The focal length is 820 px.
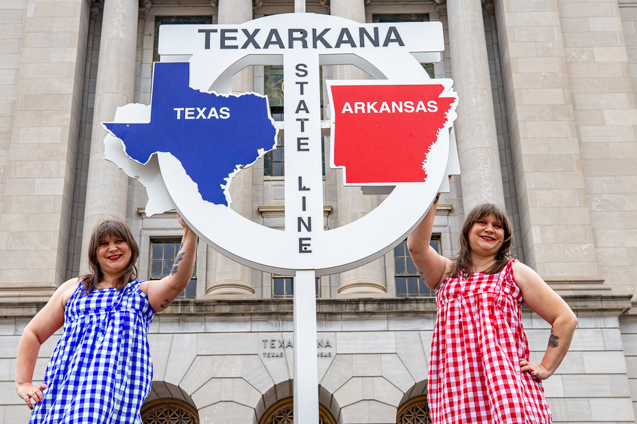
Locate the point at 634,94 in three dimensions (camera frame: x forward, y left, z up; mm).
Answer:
(23972, -9153, 3396)

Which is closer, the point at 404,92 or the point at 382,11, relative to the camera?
the point at 404,92

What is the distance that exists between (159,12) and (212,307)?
1023cm

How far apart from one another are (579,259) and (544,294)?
15.2 metres

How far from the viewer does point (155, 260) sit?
21320 millimetres

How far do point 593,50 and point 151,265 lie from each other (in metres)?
13.4

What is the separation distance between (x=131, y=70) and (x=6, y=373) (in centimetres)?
884

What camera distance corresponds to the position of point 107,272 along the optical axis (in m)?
5.55

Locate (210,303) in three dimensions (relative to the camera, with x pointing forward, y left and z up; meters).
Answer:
(18.75, 2.48, -2.10)

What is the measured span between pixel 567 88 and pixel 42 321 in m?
18.9

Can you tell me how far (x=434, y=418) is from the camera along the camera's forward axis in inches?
209

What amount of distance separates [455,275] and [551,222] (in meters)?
15.6

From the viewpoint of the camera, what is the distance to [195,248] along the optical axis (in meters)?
5.65

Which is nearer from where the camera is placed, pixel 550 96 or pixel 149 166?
pixel 149 166

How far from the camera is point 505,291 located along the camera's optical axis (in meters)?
5.42

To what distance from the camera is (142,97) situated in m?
23.5

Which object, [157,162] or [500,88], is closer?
[157,162]

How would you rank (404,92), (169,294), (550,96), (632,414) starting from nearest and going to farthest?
(169,294)
(404,92)
(632,414)
(550,96)

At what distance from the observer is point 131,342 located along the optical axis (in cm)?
527

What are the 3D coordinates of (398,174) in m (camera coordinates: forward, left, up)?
(6.15, -0.60, 0.28)

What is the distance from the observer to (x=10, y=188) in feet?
66.8

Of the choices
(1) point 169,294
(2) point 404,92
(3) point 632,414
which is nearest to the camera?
(1) point 169,294

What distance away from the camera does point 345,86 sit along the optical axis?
649cm
